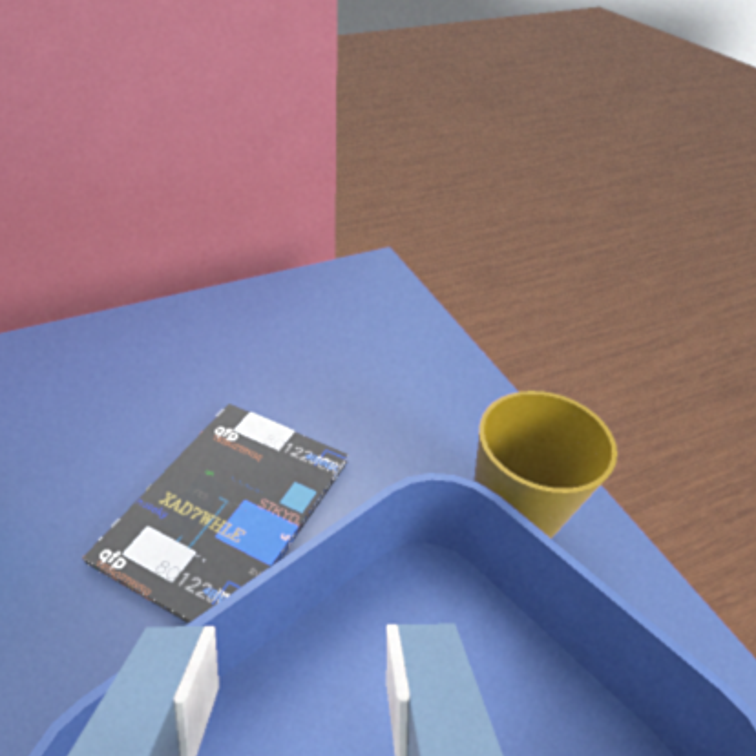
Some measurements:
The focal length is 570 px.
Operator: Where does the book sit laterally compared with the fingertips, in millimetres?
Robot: left 87
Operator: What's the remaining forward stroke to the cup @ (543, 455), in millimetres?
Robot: 303
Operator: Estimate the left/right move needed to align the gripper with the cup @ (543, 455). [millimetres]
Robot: right 164
